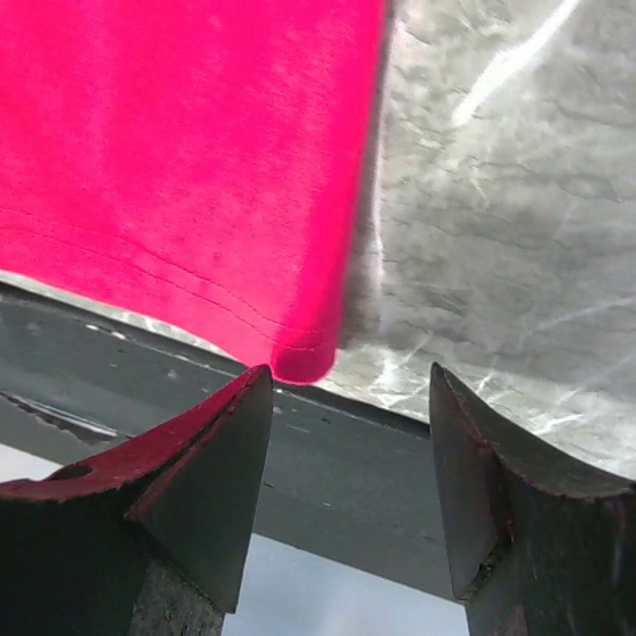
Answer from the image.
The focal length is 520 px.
Prompt: Determine how far the end effector tips are from the red cloth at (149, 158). Give it in inches.
Response: 3.2

